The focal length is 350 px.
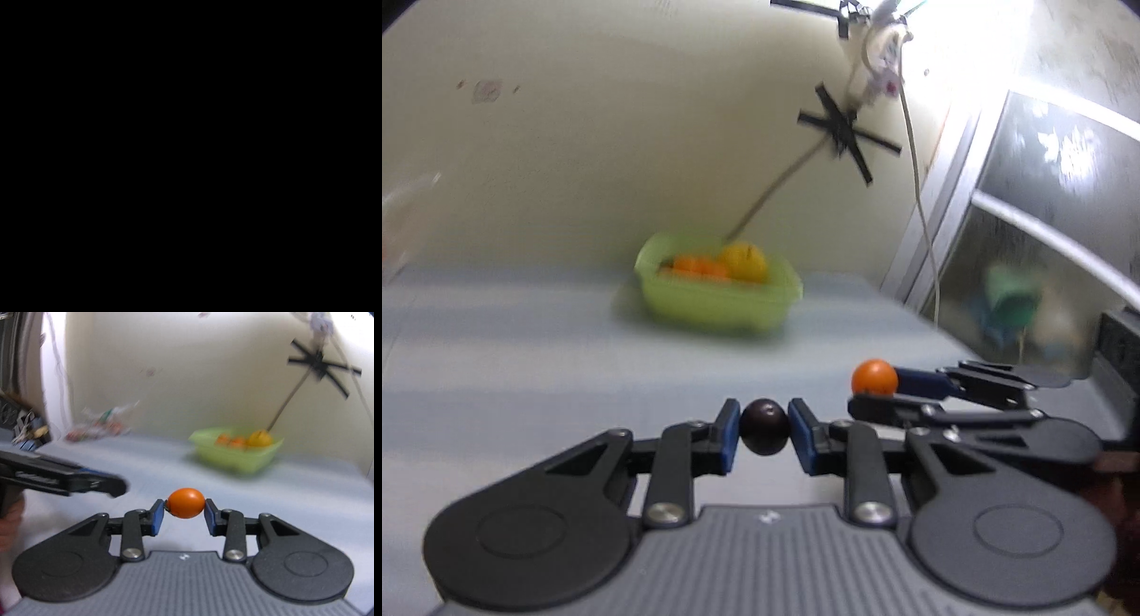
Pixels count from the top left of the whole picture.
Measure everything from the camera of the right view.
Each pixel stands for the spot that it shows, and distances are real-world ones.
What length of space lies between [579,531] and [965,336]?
75.4cm

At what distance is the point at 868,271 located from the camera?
702mm

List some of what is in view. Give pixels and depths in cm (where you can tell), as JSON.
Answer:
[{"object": "sheet", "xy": [524, 360], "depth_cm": 22.9}, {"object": "power strip", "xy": [880, 80], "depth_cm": 39.4}, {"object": "frosted patterned glass window", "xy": [1055, 180]}, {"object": "plain cream painted wall", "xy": [596, 142], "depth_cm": 34.1}]

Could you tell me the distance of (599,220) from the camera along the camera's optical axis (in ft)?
1.305

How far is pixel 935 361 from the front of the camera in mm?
431

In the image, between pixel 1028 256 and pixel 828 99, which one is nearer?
pixel 828 99

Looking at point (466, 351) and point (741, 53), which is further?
point (741, 53)

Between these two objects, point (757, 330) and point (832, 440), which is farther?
point (757, 330)

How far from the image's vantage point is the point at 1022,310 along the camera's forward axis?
545 millimetres

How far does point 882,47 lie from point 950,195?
356mm

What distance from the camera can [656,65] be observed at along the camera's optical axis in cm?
31.9

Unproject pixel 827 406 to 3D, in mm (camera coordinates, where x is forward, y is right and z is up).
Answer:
(295, 50, -70)

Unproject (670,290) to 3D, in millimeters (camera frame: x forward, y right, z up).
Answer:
(323, -92, 33)

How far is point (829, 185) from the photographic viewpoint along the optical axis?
0.542 metres

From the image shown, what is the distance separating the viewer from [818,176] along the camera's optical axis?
0.521m

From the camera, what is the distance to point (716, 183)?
451mm

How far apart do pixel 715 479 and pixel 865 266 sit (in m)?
0.580

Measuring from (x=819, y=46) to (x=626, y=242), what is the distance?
0.395m
